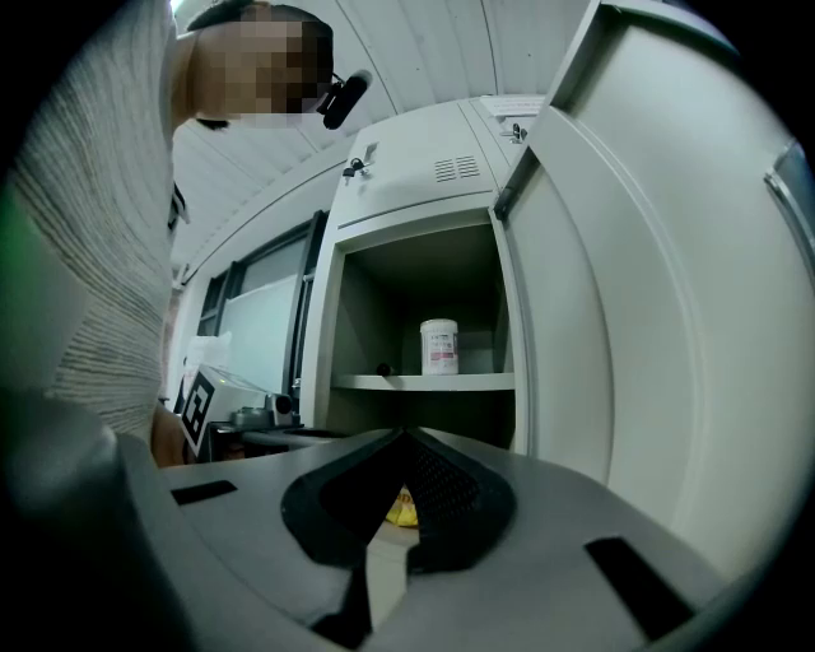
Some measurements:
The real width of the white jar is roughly 47 mm.
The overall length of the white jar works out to 75 mm.
